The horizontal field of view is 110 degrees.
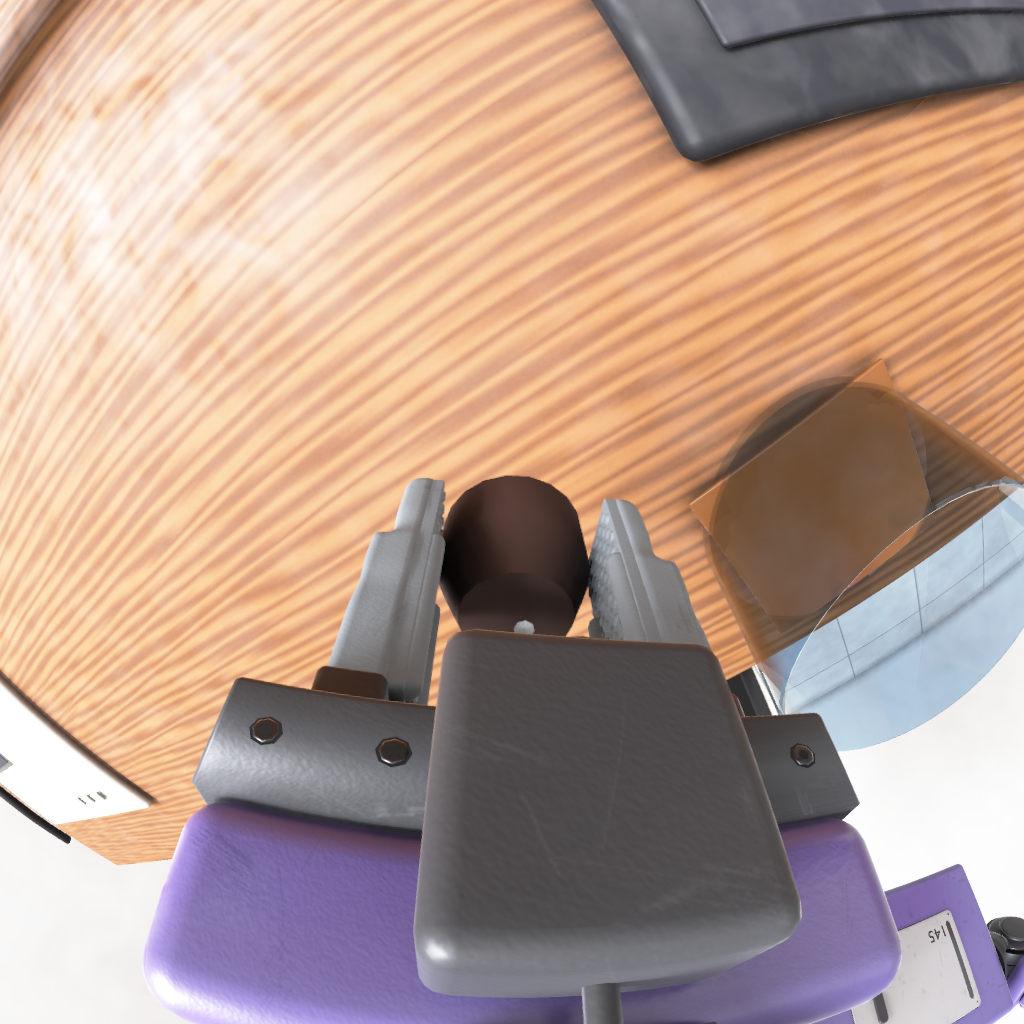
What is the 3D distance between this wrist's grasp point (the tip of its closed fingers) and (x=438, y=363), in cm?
14.1

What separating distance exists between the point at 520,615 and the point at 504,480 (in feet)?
0.14

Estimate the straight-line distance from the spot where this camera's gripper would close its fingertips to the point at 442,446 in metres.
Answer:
0.14

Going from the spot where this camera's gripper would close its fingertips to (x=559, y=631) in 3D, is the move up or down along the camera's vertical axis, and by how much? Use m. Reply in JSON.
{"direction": "down", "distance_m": 0.028}

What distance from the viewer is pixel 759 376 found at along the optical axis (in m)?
0.27

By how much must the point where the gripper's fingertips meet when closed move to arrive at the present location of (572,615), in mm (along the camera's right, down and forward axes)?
(14, 23, -16)

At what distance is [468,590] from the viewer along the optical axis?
13.8 cm

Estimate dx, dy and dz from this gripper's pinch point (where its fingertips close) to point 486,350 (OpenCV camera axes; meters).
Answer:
(-0.015, -0.087, 0.104)

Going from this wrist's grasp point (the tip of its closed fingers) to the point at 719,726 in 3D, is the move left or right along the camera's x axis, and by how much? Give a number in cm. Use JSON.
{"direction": "right", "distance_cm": 1.8}

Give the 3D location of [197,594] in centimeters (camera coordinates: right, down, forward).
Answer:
(-23.6, 6.2, 34.8)

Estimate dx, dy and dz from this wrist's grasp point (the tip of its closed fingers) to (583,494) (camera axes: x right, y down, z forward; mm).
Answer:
(39, -15, 148)

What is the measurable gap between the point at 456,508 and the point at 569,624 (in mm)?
50

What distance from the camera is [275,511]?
31.1 cm

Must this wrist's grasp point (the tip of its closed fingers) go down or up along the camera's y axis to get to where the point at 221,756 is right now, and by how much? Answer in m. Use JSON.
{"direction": "down", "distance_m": 0.027}

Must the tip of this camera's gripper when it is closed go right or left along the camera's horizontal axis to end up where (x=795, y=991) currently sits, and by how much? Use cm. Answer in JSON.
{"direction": "right", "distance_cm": 3.0}

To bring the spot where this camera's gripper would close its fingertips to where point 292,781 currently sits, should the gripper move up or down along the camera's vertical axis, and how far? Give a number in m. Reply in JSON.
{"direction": "down", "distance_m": 0.029}

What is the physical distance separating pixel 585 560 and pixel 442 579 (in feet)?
0.14

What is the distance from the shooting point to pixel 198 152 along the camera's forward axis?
0.20m

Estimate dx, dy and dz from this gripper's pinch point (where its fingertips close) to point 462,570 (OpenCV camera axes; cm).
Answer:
(-1.5, 1.1, -1.6)

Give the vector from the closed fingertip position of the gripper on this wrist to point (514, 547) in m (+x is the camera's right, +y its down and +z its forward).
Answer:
(-0.001, 0.004, -0.019)
